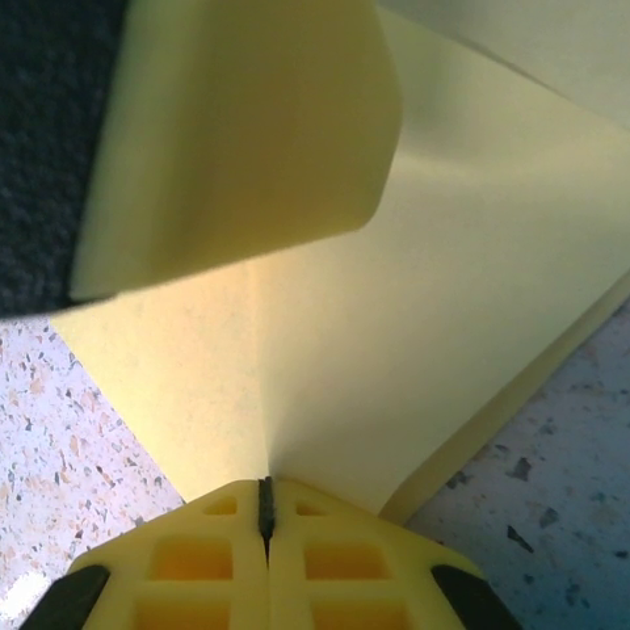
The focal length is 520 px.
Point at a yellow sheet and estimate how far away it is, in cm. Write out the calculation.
Location: (326, 364)
Endpoints: (168, 477), (566, 103)
Size in pixels = √((566 - 168)² + (477 - 103)²) = 546 px
True size ≈ 9.7 cm
Depth = focal length · true size / size in pixels = 520 · 9.7 / 546 = 9.2 cm
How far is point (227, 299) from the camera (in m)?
0.101
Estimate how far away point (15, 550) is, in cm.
14.3
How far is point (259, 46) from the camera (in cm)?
3.4
